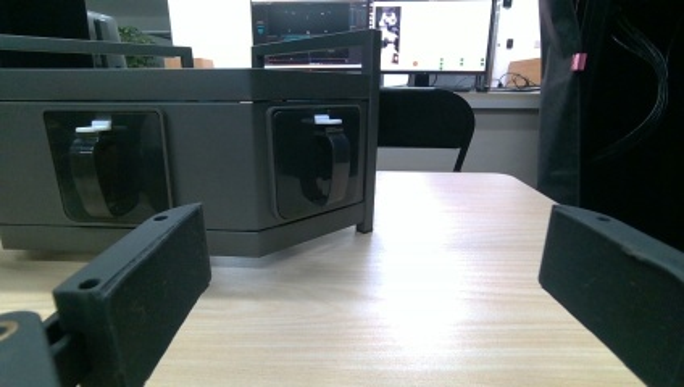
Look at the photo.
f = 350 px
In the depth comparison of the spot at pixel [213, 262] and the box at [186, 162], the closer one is the box at [186, 162].
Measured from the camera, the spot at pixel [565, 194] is 123.6 cm away.
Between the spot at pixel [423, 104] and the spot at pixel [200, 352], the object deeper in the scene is the spot at pixel [423, 104].
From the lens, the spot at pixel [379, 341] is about 14.7 cm away.
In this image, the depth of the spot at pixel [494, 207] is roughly 32.8 cm.
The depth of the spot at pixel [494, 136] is 150.3 cm.
